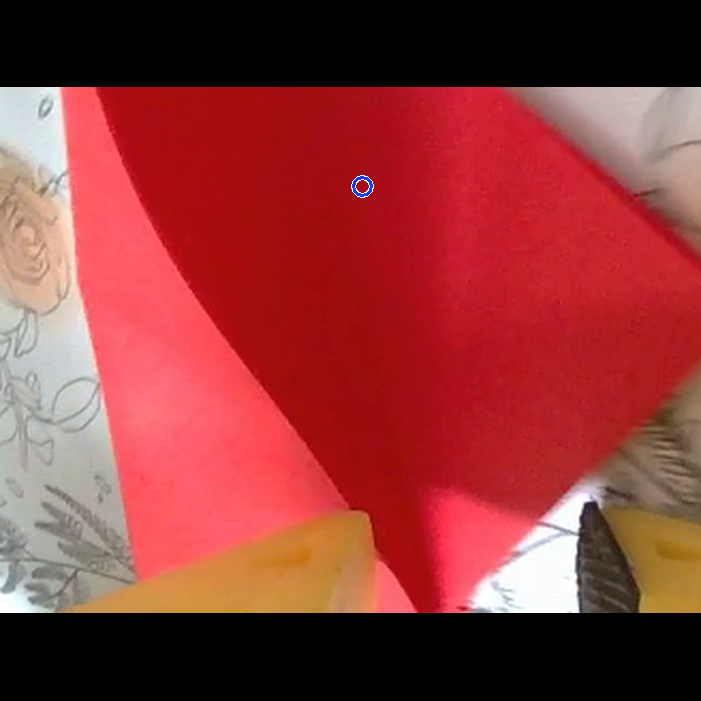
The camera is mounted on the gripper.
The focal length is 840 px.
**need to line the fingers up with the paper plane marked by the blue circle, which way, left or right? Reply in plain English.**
Left, I think.

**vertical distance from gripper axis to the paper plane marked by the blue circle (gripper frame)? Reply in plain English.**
Go 38 millimetres up.

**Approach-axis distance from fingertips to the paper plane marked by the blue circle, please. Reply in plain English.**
Still 13 millimetres.

